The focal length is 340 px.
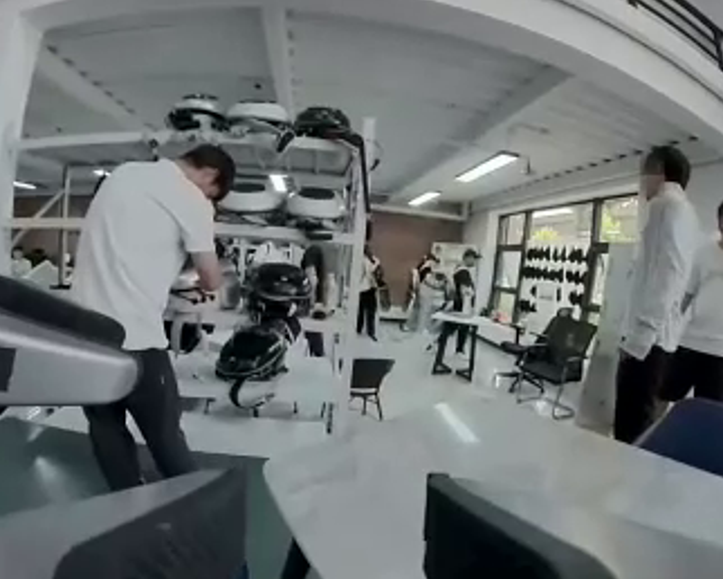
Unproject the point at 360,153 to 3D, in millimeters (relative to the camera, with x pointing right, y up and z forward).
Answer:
(-2, 632, 1524)

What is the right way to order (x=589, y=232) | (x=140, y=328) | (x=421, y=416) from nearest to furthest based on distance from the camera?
(x=421, y=416)
(x=140, y=328)
(x=589, y=232)

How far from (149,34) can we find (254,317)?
2.383 m

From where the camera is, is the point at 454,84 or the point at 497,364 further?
the point at 497,364

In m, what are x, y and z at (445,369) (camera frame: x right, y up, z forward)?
(1.128, -1.053, 4.375)

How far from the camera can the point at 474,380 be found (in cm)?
409.3

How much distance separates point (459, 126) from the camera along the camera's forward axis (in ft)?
11.530

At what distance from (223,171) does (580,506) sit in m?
1.398

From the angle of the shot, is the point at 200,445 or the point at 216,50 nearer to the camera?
the point at 200,445

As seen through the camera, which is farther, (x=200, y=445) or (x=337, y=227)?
(x=200, y=445)

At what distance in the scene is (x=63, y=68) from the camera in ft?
6.712

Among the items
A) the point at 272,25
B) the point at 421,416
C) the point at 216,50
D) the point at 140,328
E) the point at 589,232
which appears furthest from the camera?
the point at 589,232

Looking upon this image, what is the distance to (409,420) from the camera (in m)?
0.691

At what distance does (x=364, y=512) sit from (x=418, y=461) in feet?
0.554

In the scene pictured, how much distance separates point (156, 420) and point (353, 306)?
97.0 cm

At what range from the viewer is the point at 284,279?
158.1cm

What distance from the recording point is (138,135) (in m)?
1.373

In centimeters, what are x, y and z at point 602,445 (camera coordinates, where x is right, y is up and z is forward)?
(52.2, -32.6, 60.2)

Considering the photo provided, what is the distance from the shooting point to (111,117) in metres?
3.039

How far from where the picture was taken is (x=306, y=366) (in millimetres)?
2046

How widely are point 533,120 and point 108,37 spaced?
3852 mm

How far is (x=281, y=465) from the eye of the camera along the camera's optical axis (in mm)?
482

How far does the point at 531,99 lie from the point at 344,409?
2687 millimetres
